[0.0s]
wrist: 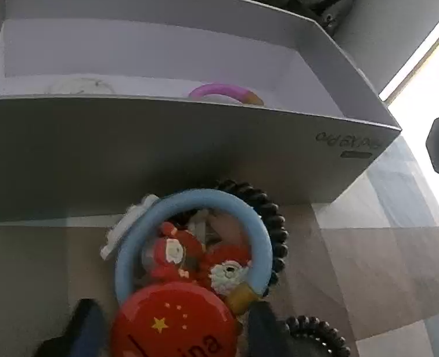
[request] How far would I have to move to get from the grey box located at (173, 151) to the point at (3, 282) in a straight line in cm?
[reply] 7.9
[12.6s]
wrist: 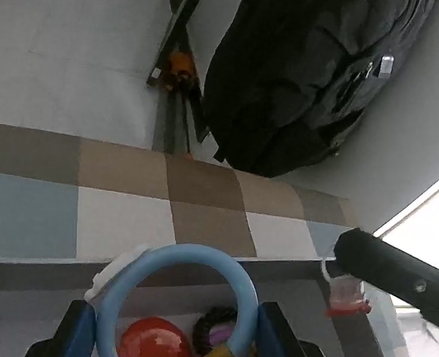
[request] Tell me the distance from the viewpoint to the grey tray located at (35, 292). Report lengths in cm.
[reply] 12.6
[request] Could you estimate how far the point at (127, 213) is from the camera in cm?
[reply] 22.2
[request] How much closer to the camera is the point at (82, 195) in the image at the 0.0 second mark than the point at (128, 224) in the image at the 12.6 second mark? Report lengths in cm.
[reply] 8.8
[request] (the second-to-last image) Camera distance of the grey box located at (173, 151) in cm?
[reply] 12.5
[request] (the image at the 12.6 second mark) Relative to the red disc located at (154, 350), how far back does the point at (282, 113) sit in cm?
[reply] 31.7
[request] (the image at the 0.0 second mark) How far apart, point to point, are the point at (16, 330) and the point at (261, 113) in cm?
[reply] 11.3
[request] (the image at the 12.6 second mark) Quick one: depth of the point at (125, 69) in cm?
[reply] 111.8
